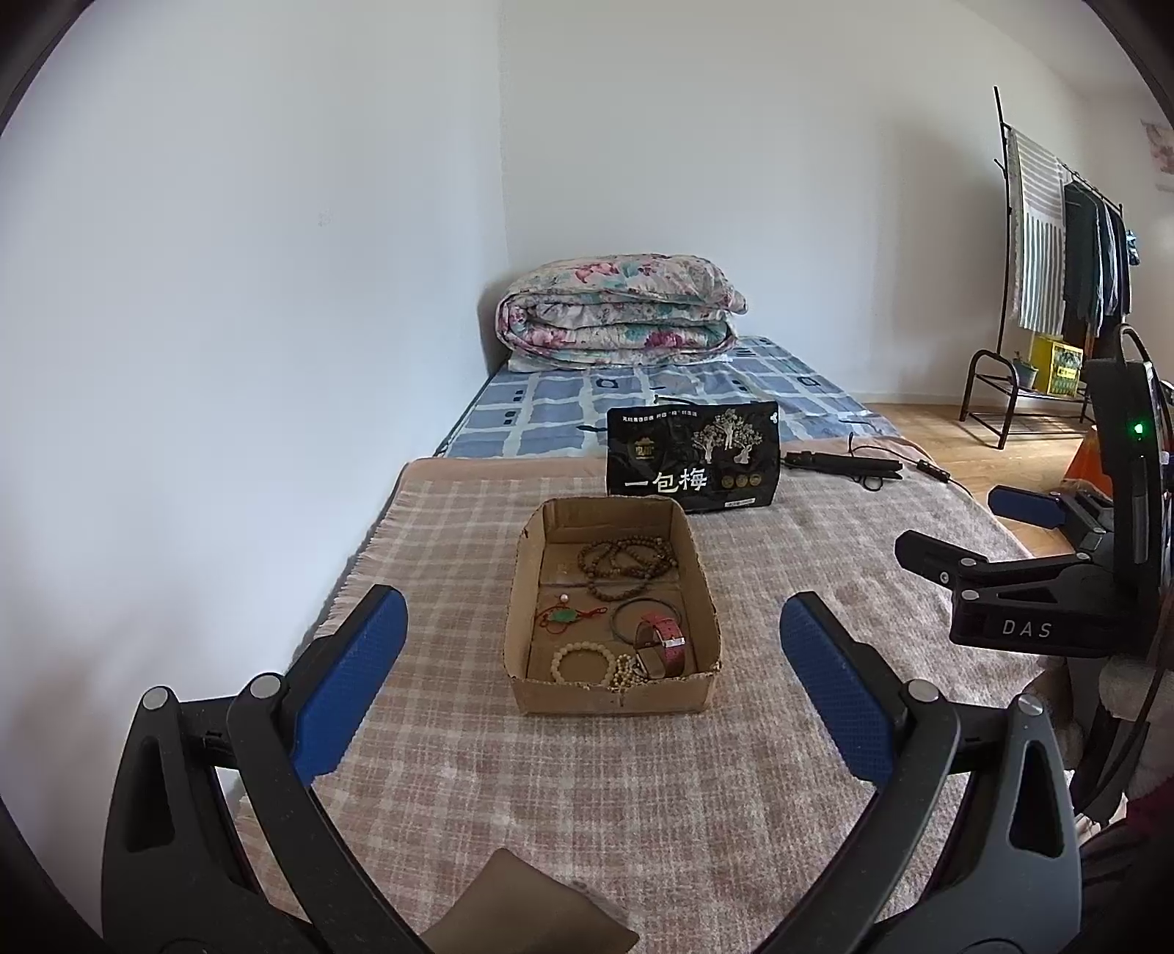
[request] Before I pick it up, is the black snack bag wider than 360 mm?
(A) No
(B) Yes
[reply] (A)
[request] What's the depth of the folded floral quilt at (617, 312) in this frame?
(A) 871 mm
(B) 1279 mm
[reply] (B)
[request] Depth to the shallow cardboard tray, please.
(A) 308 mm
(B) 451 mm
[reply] (A)
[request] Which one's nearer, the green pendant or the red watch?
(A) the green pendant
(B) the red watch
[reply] (B)
